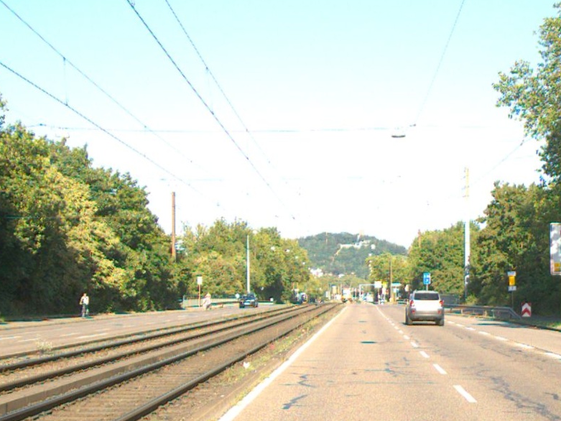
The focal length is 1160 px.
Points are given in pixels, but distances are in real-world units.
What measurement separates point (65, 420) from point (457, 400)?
561cm

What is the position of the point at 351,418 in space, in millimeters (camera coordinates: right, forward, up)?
(890, 14496, -2494)

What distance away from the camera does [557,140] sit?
62629 millimetres

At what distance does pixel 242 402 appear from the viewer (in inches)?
646

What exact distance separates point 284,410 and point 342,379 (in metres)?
5.78

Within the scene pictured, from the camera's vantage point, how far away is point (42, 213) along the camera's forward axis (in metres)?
77.1

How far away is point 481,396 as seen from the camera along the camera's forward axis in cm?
1755

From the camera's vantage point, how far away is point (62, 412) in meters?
16.7

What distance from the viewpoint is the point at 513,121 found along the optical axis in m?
65.1

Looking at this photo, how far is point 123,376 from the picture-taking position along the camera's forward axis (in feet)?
79.0

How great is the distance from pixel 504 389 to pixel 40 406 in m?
7.48

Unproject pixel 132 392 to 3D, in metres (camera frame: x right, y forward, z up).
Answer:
(-2.54, 20.16, -2.99)

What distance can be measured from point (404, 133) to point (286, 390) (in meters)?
29.5

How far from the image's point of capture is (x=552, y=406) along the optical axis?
16.1 metres

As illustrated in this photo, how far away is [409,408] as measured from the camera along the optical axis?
15942mm

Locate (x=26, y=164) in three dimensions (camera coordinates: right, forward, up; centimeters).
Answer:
(-1530, 7239, 262)
